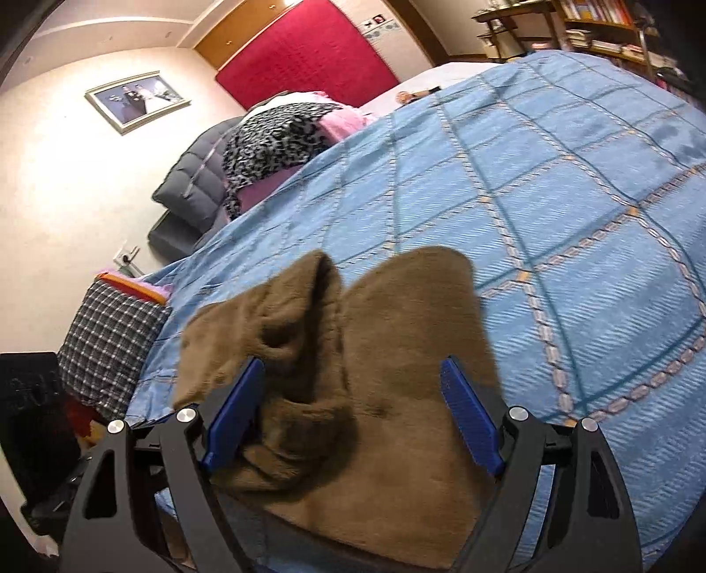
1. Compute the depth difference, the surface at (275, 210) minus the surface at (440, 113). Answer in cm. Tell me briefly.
Relative to the surface at (440, 113), the surface at (275, 210) is further back by 22 centimetres.
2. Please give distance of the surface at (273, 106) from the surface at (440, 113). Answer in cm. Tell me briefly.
The distance of the surface at (273, 106) from the surface at (440, 113) is about 140 centimetres.
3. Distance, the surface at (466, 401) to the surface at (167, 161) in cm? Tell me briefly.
The distance from the surface at (466, 401) to the surface at (167, 161) is 222 centimetres.
